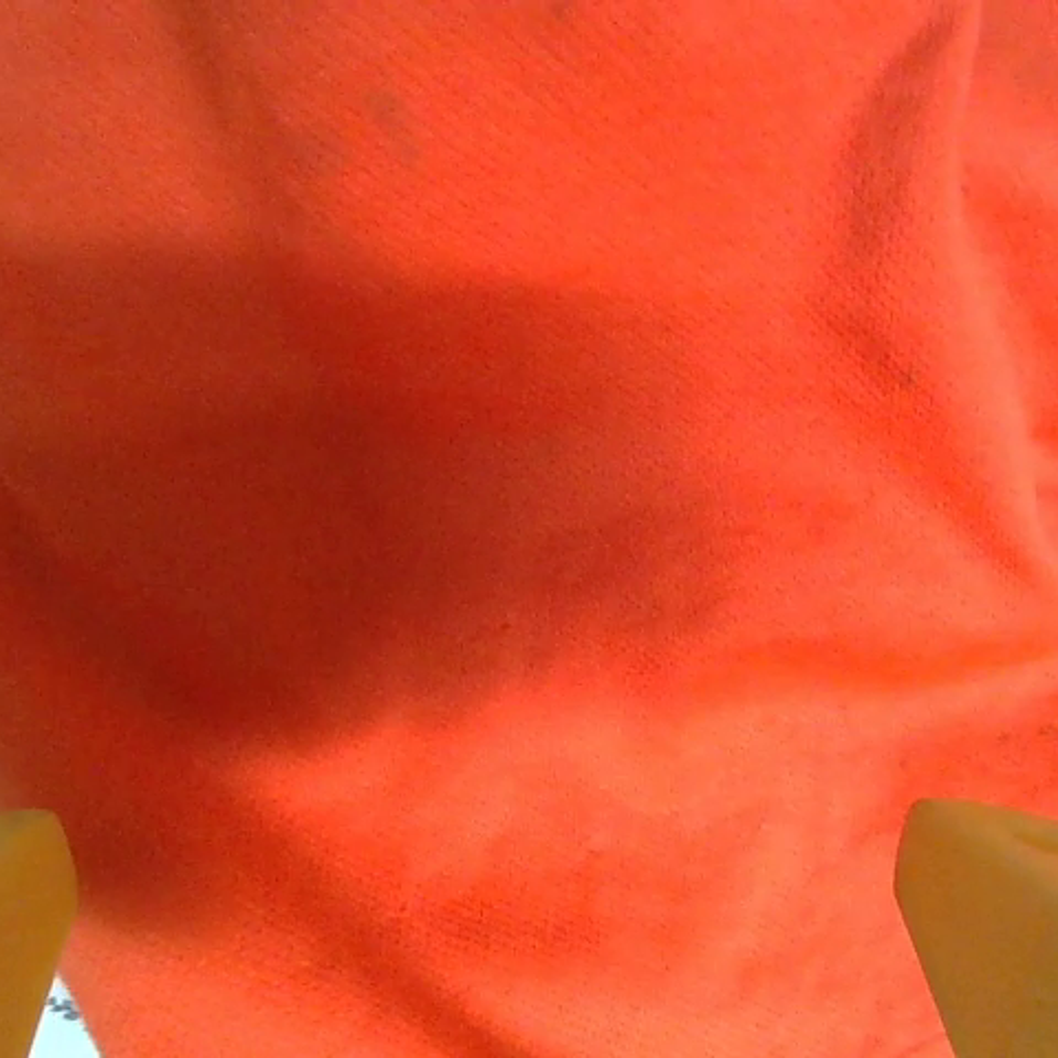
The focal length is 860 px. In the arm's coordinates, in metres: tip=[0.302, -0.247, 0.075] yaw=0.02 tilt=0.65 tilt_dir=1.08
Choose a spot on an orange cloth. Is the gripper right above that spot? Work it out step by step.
Orange cloth: pixel (525, 461)
Where the gripper would land: (374, 772)
Offset right in the picture ≈ 0.026 m
Offset up in the picture ≈ 0.051 m
Picture right, in the arm's axes = (cos(yaw), sin(yaw)) = (cos(0.02), sin(0.02)) = (1.000, 0.020)
Picture up, in the arm's axes = (-sin(yaw), cos(yaw)) = (-0.020, 1.000)
Move = offset right × picture right + offset up × picture up = 0.026 × (1.000, 0.020) + 0.051 × (-0.020, 1.000) = (0.025, 0.052) m
Target = tip + move = (0.302, -0.247) + (0.025, 0.052) = (0.327, -0.195) m
Length of the move = √(0.025² + 0.052²) = 0.058 m
Lined up (within 0.02 m)? 0.058 ≥ 0.02, so no
